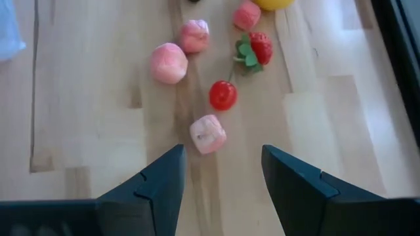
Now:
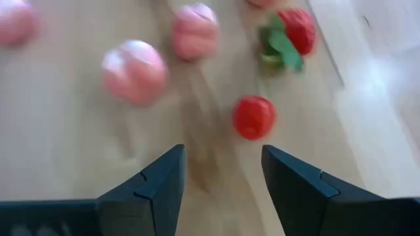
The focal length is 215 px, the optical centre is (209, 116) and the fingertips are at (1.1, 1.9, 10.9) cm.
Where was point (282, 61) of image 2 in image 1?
[245, 61]
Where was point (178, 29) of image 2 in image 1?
[185, 32]
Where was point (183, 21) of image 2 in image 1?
[188, 28]
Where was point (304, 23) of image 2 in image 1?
[263, 41]
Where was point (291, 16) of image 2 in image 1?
[256, 36]
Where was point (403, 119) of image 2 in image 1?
[331, 122]
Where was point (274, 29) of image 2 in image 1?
[243, 42]
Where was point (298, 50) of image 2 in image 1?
[258, 58]
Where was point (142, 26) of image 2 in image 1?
[161, 28]
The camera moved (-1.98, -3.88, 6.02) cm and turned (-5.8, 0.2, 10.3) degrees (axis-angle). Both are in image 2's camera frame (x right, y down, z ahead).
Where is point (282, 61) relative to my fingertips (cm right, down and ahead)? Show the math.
Same point in image 1: (245, 61)
Lens distortion: small
Without the rotation = (245, 61) rotated by (5.8, -0.2, -10.3) degrees = (233, 32)
Parallax in x = 233 - 282 = -49 px
Pixels from centre = 233 - 209 = 24 px
Depth = (focal length * move right - pixels from centre * move ahead) / parallax = (215 * (-1.98) - 24 * 6.02) / (-49) = (-425.7 - 144.48) / (-49) = -570.18 / (-49) = 11.6 cm
Right of the camera = (x - centre x) * depth / focal length = (282 - 209) * 11.6 / 215 = 3.9 cm
Down from the camera = (y - centre y) * depth / focal length = (61 - 116) * 11.6 / 215 = -3.0 cm
Offset = (right, down, depth) - fingertips = (3.9, -3.0, 11.6) - (1.1, 1.9, 10.9) = (2.8, -4.9, 0.7) cm
Between the fingers? no
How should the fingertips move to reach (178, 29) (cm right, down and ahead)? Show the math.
Same point in image 1: (185, 32)
Lens distortion: small
Without the rotation = (185, 32) rotated by (5.8, -0.2, -10.3) degrees = (166, 12)
Parallax in y = 12 - 29 = -17 px
Pixels from centre = 12 - 116 = -104 px
Depth = (focal length * move down - pixels from centre * move ahead) / parallax = (215 * (-3.88) - (-104) * 6.02) / (-17) = (-834.2 - (-626.08)) / (-17) = -208.12 / (-17) = 12.2 cm
Right of the camera = (x - centre x) * depth / focal length = (178 - 209) * 12.2 / 215 = -1.8 cm
Down from the camera = (y - centre y) * depth / focal length = (29 - 116) * 12.2 / 215 = -4.9 cm
Offset = (right, down, depth) - fingertips = (-1.8, -4.9, 12.2) - (1.1, 1.9, 10.9) = (-2.9, -6.8, 1.3) cm
Between the fingers? no
